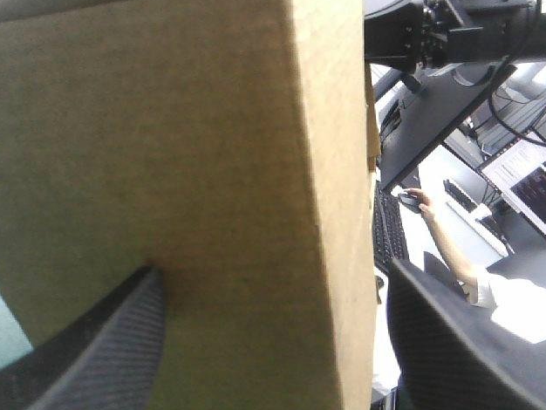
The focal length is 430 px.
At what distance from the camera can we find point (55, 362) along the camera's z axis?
0.074 meters

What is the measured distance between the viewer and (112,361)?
3.40 inches

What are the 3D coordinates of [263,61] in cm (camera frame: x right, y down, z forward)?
(-0.2, -2.9, 8.7)

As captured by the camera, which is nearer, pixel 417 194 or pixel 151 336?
pixel 151 336

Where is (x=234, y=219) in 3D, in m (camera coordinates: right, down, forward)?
(-0.010, 0.004, 0.106)

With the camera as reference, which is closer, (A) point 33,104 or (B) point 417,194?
(A) point 33,104

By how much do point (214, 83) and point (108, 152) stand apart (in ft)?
0.107

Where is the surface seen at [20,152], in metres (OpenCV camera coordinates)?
(-0.063, -0.013, 0.108)

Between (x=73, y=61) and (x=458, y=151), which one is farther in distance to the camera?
(x=458, y=151)

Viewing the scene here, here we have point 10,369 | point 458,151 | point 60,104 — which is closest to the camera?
point 10,369

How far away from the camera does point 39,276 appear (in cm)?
12.8

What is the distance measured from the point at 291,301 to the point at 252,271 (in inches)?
0.53

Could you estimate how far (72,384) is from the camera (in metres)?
0.070

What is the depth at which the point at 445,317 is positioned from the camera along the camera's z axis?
3.45 inches

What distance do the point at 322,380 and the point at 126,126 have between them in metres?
0.090

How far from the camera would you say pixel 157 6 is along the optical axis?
8.5 centimetres

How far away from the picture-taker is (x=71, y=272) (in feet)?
0.410

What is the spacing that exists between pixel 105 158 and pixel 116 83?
0.77 inches

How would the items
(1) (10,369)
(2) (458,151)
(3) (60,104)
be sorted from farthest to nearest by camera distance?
(2) (458,151)
(3) (60,104)
(1) (10,369)

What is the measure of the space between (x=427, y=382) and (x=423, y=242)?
3.909 ft

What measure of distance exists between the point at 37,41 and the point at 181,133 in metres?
0.036

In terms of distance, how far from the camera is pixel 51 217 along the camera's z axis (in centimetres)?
11.6

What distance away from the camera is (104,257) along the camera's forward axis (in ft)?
0.394
